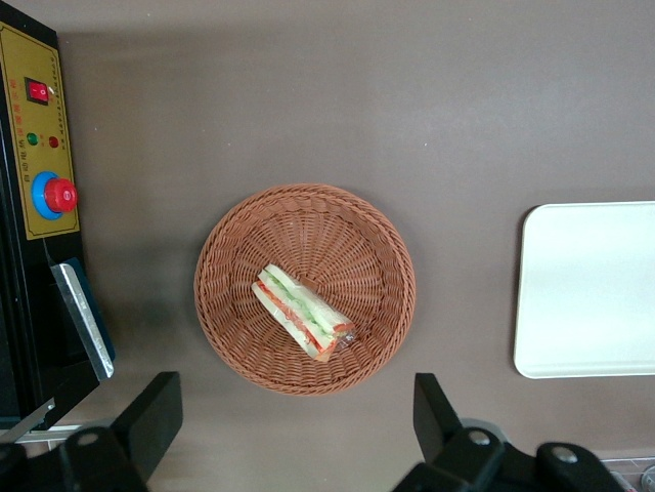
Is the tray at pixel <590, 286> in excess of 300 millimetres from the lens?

Yes

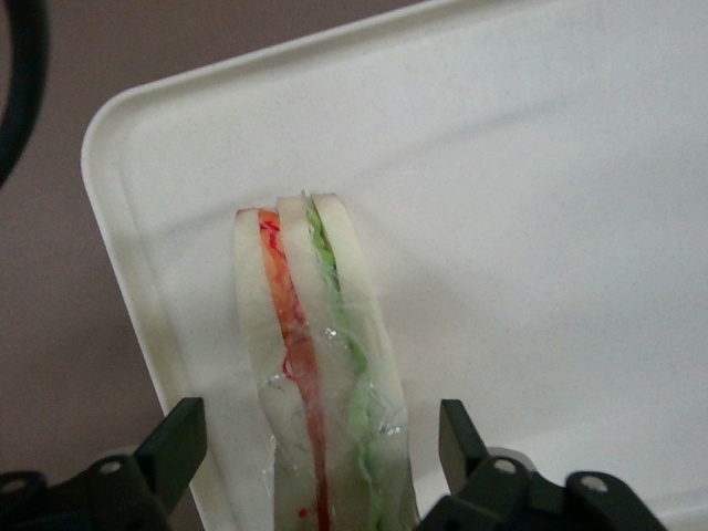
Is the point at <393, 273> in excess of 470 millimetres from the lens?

No

